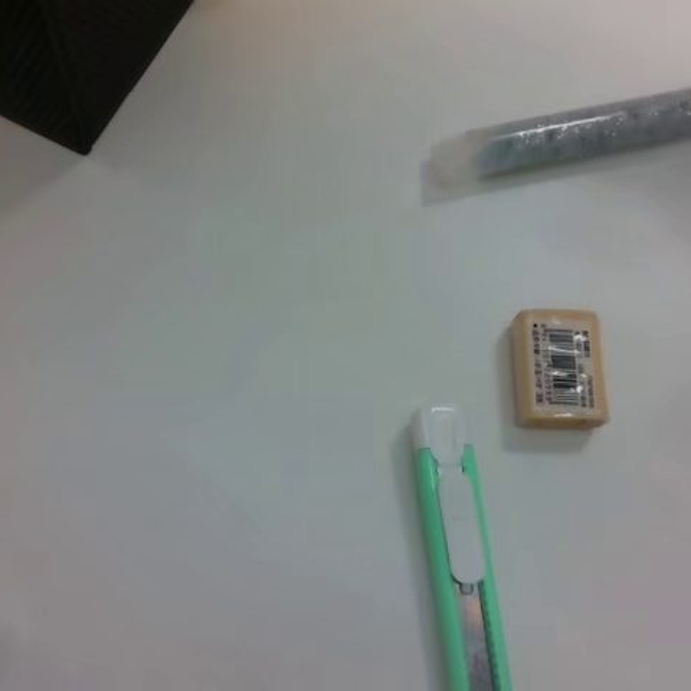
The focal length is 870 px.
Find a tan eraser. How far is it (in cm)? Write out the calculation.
Pixel: (560, 392)
Endpoints: (555, 309), (563, 426)
Apparent size = √((563 - 555)² + (426 - 309)²) = 117 px
Real size ≈ 3.4 cm
Depth = focal length × real size / apparent size = 870 × 3.4 / 117 = 25.3 cm
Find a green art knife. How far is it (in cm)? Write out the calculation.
Pixel: (448, 475)
Endpoints: (428, 555), (488, 546)
Apparent size = √((488 - 428)² + (555 - 546)²) = 61 px
Real size ≈ 1.6 cm
Depth = focal length × real size / apparent size = 870 × 1.6 / 61 = 22.8 cm
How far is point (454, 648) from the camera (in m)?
0.223
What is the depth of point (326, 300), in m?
0.264
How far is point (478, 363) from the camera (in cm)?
25.8
